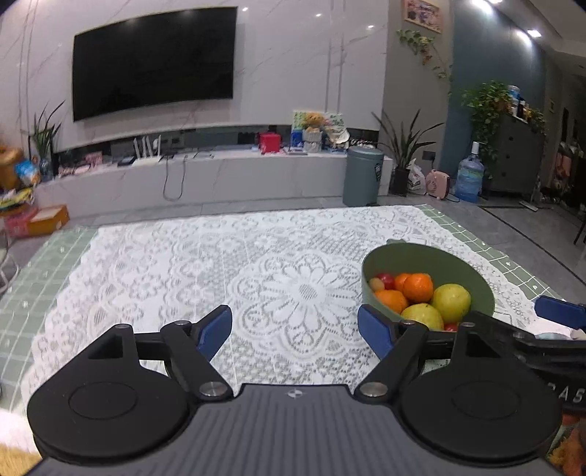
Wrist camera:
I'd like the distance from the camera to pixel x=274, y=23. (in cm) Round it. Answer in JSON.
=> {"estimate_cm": 147}
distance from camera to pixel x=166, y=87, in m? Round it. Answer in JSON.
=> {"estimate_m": 1.47}
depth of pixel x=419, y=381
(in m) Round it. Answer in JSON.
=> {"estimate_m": 0.06}
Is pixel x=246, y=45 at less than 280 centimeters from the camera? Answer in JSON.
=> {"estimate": true}
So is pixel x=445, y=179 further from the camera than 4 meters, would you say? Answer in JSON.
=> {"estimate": false}
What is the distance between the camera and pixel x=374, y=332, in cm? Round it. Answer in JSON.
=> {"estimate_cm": 12}
